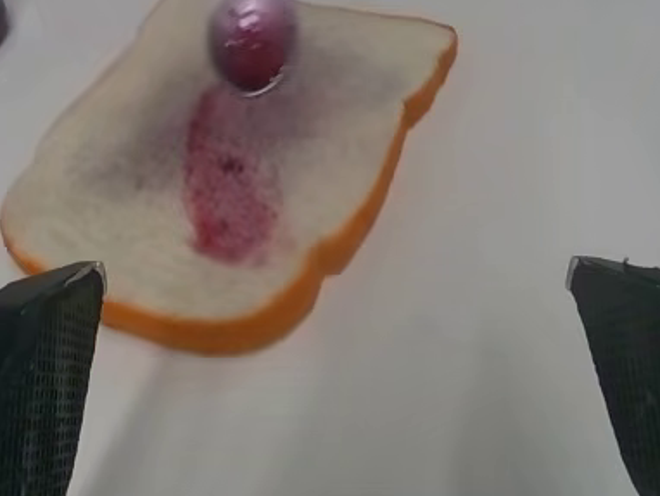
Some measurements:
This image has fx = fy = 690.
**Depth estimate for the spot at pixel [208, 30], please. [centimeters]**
Maybe 21 centimeters.

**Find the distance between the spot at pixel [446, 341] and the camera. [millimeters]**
Close to 167 millimeters.

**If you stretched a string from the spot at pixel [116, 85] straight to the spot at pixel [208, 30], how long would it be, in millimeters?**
35 millimeters or so.

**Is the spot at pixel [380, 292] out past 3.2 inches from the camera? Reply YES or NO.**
YES.

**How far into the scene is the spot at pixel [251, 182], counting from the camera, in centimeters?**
Depth: 19 centimeters.

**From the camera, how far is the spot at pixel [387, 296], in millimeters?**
Somewhere near 176 millimeters.

